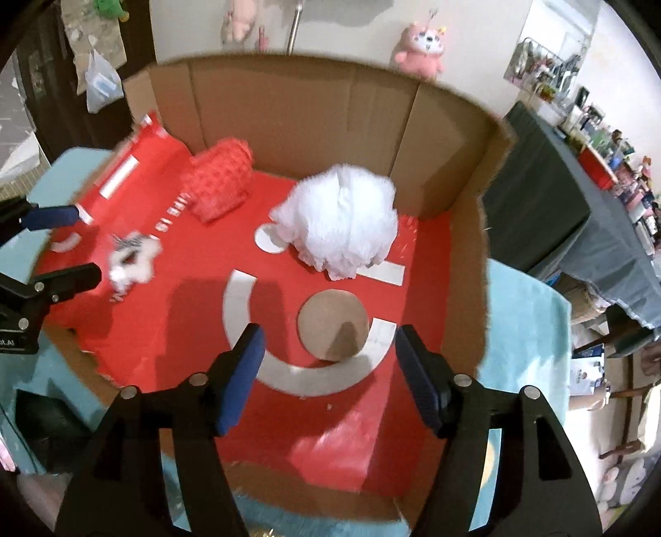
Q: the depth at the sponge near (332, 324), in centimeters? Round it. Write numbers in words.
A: eighteen centimetres
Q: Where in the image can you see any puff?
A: (340, 221)
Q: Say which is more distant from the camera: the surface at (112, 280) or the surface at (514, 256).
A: the surface at (514, 256)
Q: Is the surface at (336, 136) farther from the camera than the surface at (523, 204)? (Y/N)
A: N
